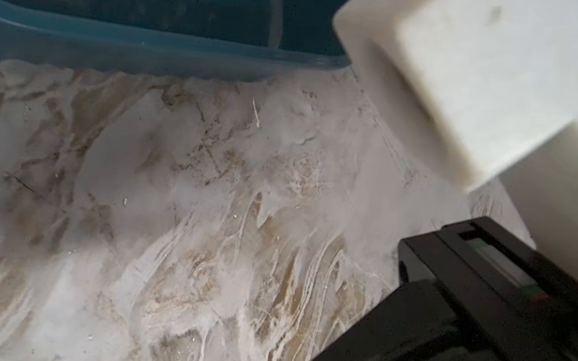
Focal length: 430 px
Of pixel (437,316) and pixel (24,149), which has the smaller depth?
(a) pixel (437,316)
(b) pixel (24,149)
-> a
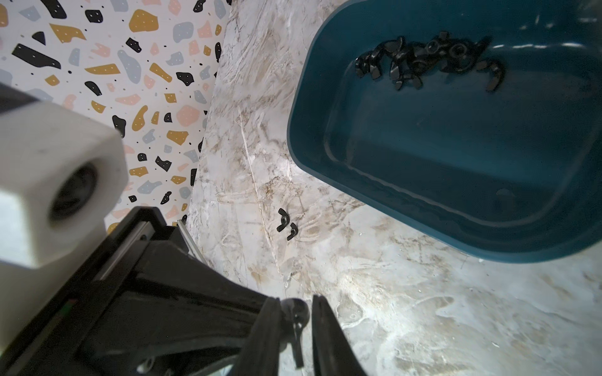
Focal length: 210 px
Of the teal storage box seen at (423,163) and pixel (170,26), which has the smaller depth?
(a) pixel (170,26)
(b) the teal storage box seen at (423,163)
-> b
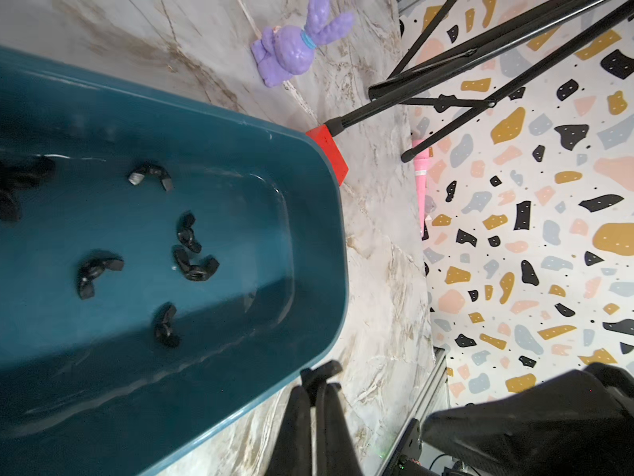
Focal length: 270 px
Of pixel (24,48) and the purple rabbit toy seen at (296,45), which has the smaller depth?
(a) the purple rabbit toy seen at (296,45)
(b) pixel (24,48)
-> b
